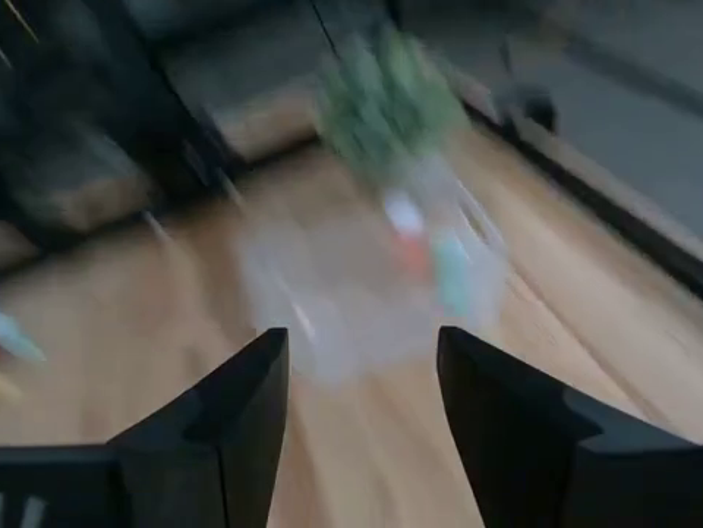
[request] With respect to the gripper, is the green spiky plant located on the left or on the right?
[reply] right
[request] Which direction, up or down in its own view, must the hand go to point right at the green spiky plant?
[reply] up
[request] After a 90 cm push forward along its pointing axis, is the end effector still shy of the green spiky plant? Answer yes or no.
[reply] no
